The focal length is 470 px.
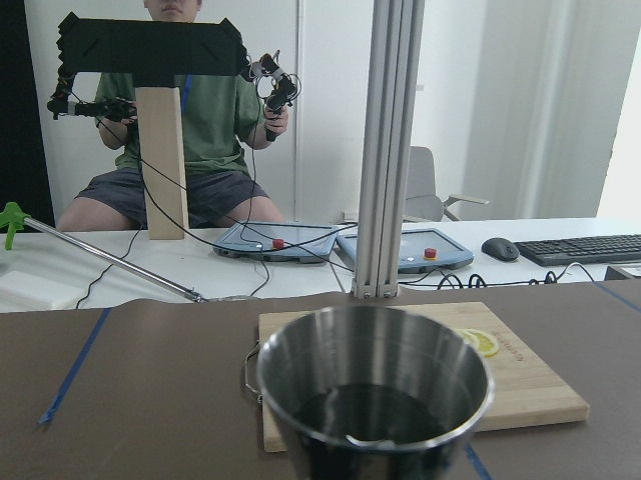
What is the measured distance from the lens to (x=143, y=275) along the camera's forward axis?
0.96 m

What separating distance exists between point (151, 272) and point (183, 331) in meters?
0.49

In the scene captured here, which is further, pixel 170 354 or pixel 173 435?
pixel 170 354

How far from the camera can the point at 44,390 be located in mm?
499

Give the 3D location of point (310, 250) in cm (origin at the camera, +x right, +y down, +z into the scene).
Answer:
(-2.4, 1.9, 113.4)

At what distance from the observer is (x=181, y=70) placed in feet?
3.74

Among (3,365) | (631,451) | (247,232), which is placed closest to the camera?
(631,451)

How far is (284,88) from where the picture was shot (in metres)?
1.23

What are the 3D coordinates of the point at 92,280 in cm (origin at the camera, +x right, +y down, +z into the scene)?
(-49.6, 8.2, 101.2)

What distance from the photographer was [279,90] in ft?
4.04

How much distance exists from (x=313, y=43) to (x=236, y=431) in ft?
7.67

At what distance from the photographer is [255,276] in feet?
3.45

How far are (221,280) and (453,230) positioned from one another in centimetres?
73.7

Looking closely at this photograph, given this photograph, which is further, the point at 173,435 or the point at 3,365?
the point at 3,365

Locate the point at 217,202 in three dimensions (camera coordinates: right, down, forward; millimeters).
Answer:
(-337, -132, 1522)

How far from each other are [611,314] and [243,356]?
0.55 metres

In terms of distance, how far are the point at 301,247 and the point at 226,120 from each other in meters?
0.71

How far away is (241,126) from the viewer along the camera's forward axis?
164.2 centimetres

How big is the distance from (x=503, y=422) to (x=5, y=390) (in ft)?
1.70

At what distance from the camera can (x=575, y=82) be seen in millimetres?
2345

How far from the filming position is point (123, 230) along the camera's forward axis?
1.42 metres

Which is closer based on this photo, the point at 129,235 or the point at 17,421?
the point at 17,421

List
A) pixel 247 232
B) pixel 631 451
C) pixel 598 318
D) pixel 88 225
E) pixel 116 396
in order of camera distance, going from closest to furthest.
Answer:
pixel 631 451
pixel 116 396
pixel 598 318
pixel 247 232
pixel 88 225
